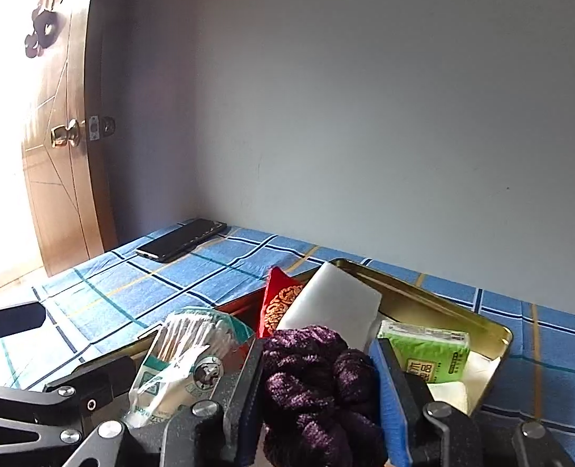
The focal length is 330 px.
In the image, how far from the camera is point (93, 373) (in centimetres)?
11.2

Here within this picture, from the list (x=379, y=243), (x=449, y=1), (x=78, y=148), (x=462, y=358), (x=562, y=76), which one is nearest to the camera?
(x=462, y=358)

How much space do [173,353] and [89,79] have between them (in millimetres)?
649

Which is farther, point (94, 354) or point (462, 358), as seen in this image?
point (94, 354)

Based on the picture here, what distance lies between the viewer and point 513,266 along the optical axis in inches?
12.84

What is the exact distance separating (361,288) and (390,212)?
19.0 cm

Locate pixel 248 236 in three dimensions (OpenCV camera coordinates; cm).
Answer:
(-6.3, 0.4, 52.9)

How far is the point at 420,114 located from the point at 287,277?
253 millimetres

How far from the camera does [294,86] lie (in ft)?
1.432

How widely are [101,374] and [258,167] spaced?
0.435 meters

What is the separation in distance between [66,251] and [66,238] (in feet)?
0.190

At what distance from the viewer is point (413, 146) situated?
36.7 centimetres

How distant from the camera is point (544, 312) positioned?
0.967 ft

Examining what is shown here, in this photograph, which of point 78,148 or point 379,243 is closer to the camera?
point 379,243

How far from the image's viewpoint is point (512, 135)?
29.1 cm

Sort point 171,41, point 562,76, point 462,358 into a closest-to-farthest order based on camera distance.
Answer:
point 462,358 < point 562,76 < point 171,41

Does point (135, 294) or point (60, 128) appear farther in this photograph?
point (60, 128)

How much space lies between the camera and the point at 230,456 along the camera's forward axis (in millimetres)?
61

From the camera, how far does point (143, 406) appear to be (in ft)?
0.557

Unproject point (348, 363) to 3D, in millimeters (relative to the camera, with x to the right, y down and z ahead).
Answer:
(20, 43, 100)

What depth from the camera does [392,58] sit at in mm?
346

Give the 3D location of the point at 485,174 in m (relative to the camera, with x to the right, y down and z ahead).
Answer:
(0.228, -0.074, 0.324)

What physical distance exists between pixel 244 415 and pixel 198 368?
0.396 feet
